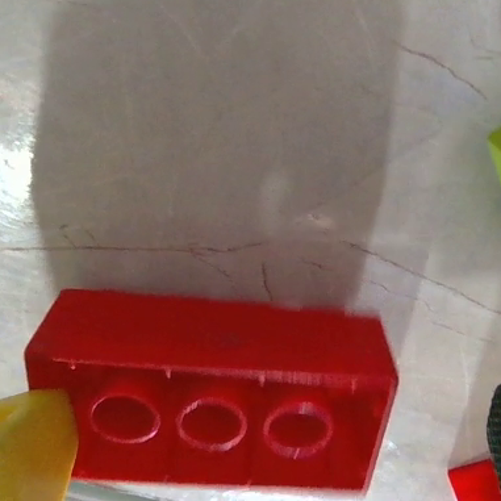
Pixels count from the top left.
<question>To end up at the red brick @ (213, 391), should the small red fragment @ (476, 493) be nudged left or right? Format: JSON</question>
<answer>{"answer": "left"}</answer>
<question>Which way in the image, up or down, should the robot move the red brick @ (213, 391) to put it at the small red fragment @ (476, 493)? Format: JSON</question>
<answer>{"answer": "down"}</answer>
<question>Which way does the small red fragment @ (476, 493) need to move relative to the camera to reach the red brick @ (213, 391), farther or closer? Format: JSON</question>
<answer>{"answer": "closer"}</answer>
